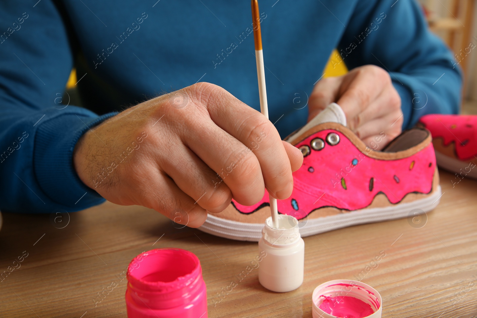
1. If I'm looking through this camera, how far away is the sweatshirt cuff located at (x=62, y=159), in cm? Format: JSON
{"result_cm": 42.7}
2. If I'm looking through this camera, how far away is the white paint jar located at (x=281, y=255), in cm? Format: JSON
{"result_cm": 38.4}
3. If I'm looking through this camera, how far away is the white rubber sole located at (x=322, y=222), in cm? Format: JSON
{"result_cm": 46.9}
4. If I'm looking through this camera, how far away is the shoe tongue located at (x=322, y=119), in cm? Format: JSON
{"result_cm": 49.7}
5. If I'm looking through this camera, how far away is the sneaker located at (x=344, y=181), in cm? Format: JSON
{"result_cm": 48.4}
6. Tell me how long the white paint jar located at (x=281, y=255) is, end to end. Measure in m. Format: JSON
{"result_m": 0.061}
